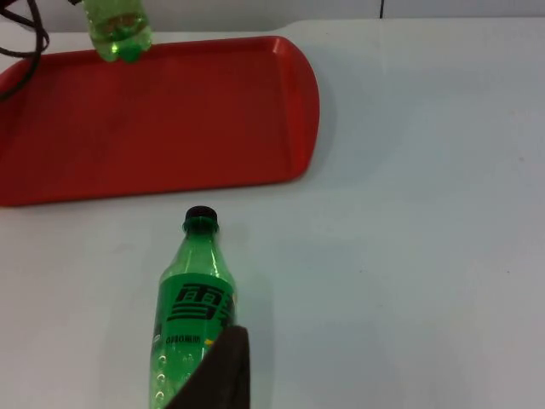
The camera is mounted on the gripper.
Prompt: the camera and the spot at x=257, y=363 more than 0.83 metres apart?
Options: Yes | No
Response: No

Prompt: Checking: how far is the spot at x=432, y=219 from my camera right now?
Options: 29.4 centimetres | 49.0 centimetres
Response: 49.0 centimetres

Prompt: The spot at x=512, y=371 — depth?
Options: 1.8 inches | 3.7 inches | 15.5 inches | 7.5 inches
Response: 15.5 inches

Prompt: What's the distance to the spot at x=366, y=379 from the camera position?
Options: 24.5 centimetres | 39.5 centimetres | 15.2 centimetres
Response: 39.5 centimetres

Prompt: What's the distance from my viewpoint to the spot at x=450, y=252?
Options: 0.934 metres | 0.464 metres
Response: 0.464 metres

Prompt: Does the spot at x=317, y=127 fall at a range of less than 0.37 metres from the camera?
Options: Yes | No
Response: No

